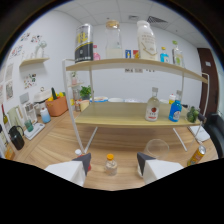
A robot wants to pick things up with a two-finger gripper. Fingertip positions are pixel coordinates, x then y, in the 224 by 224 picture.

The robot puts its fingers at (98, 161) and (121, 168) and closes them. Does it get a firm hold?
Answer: Yes

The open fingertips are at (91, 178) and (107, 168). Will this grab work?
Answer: No

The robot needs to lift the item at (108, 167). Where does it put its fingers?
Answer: [[98, 165], [123, 162]]

